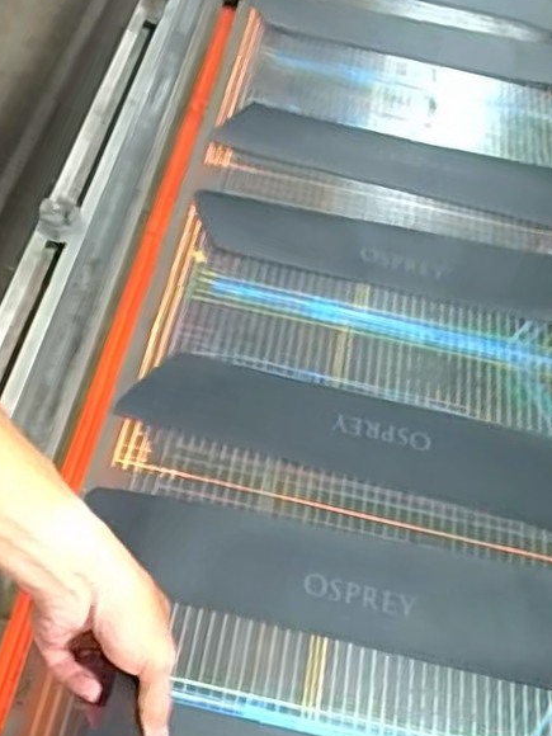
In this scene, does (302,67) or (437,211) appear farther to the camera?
(302,67)

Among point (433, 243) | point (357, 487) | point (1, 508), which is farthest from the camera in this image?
point (433, 243)

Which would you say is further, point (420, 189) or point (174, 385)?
point (420, 189)

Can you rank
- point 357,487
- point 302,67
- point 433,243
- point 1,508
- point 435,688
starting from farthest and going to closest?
point 302,67, point 433,243, point 357,487, point 435,688, point 1,508

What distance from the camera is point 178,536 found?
680 millimetres

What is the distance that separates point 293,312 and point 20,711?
451mm

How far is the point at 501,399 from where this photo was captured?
80.0 centimetres

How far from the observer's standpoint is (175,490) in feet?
2.293

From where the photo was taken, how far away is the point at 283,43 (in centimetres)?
111.8

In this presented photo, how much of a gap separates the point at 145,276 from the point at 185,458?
232 millimetres

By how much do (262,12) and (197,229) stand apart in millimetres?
441

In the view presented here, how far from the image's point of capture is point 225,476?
71.3 cm

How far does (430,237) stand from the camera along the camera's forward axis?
92.3 centimetres

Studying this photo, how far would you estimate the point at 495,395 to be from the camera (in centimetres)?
80.1

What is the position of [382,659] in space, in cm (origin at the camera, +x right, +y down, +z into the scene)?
(8.4, 23.1, 64.4)

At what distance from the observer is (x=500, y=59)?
3.626 feet

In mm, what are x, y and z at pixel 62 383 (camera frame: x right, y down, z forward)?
(-203, 15, 752)

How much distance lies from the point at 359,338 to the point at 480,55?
515mm

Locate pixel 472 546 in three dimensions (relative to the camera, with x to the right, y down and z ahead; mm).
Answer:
(170, 155, 709)

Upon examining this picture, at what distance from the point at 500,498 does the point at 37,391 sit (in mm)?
438

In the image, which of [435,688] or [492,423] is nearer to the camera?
[435,688]

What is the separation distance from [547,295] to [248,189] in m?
0.357

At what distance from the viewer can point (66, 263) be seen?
2.667ft
